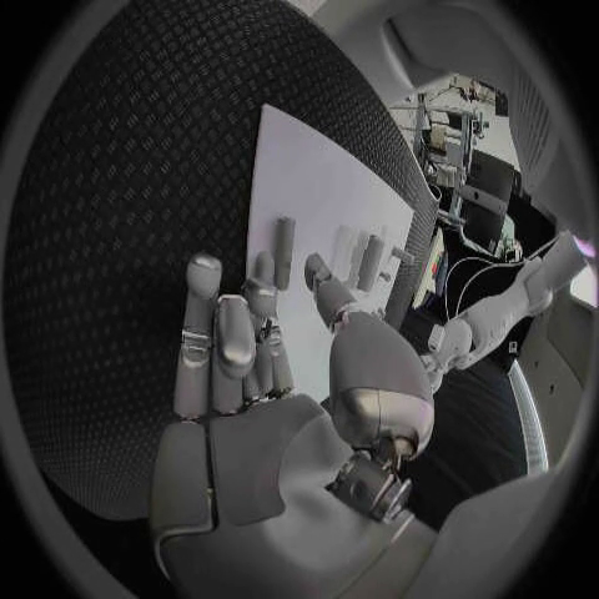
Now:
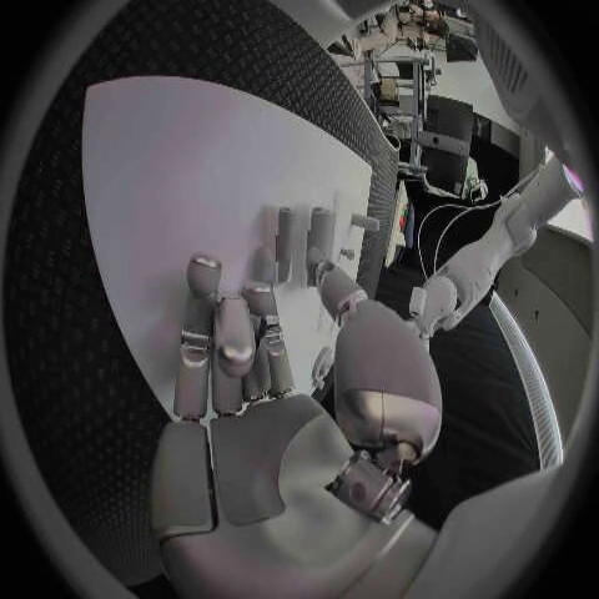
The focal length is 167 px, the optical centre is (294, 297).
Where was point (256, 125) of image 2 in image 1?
[347, 169]
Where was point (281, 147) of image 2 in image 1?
[357, 187]
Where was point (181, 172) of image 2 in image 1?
[307, 184]
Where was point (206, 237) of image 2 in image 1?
[310, 229]
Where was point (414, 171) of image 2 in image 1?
[453, 221]
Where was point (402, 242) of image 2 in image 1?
[432, 288]
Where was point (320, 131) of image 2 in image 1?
[381, 180]
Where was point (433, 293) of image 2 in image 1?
[451, 332]
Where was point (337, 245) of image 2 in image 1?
[379, 269]
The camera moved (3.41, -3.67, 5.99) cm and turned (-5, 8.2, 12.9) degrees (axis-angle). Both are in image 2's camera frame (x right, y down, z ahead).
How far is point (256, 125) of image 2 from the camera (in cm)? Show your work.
Same point in image 1: (347, 169)
Lens distortion: too large to triangulate
Depth ~ 9.1 cm
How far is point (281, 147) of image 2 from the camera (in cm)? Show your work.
Same point in image 1: (357, 187)
Lens distortion: too large to triangulate
Depth ~ 11.3 cm
